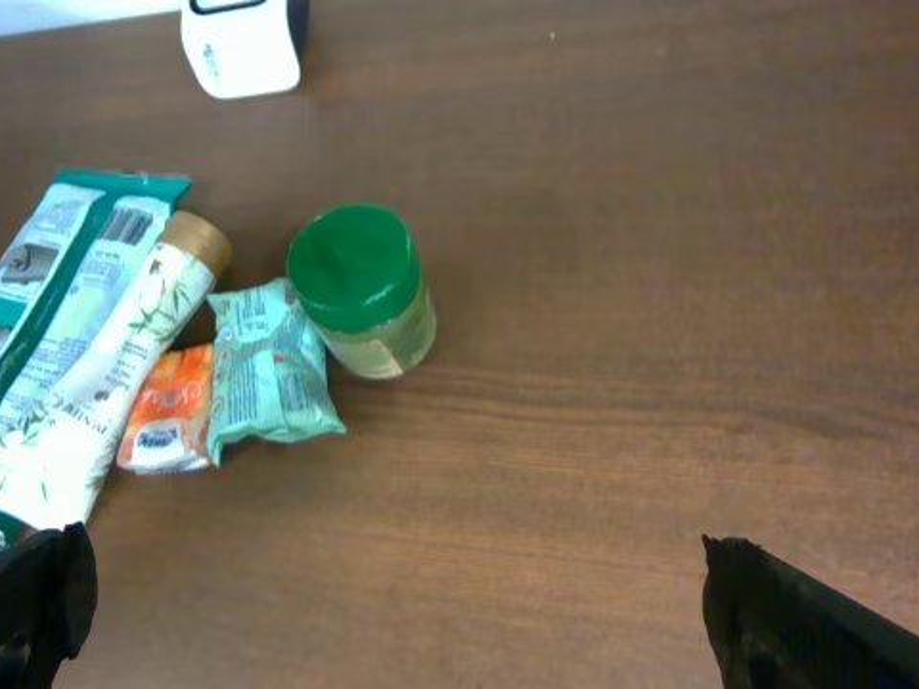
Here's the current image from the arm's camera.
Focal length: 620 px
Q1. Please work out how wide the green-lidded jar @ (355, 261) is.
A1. That'd be about 2.3 in.

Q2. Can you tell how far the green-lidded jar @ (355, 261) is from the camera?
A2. Close to 12.4 in.

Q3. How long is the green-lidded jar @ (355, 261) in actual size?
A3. close to 3.9 in

